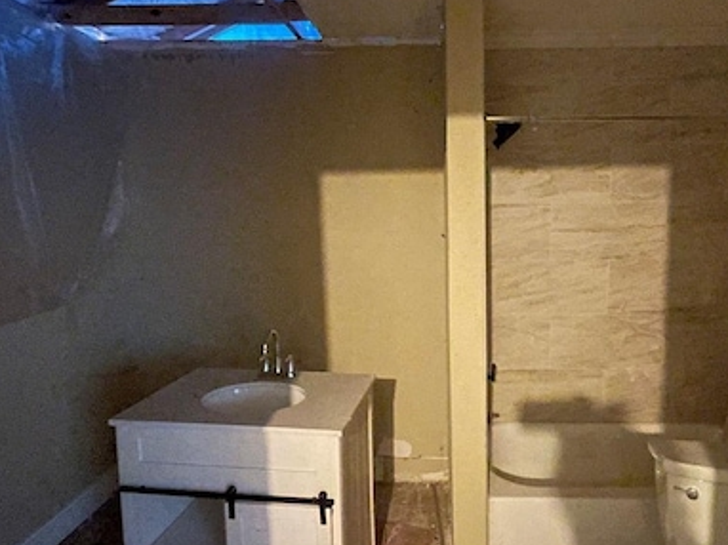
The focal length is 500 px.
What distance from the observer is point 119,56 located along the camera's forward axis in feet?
8.55

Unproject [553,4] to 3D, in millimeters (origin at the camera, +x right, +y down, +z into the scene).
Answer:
(774, -1083, 1932)

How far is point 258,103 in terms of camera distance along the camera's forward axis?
255 cm

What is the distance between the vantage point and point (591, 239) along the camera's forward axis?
2346 mm

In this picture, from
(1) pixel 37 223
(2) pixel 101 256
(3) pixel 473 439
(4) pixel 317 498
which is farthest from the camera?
(2) pixel 101 256

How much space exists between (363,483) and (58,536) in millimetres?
1479

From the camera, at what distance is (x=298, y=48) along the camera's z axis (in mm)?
2498

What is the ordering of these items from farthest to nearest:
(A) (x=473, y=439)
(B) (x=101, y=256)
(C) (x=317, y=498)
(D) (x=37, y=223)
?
1. (B) (x=101, y=256)
2. (D) (x=37, y=223)
3. (A) (x=473, y=439)
4. (C) (x=317, y=498)

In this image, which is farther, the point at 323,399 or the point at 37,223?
the point at 37,223

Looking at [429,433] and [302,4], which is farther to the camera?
[429,433]

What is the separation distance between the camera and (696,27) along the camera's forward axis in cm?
208

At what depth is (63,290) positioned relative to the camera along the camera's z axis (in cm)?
237

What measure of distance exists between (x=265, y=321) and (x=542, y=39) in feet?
6.33

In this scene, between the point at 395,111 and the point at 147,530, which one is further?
the point at 395,111

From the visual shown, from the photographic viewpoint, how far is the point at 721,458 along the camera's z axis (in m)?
1.41

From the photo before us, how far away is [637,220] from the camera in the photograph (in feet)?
7.55

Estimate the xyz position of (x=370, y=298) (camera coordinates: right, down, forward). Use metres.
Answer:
(0.05, 0.13, 2.58)

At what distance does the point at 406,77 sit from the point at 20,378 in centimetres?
210

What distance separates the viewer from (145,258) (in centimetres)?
270

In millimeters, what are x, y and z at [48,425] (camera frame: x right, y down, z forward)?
(-1301, 642, 2293)

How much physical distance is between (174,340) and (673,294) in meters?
2.53

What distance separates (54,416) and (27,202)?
0.91 metres

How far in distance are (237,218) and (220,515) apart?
1370 mm
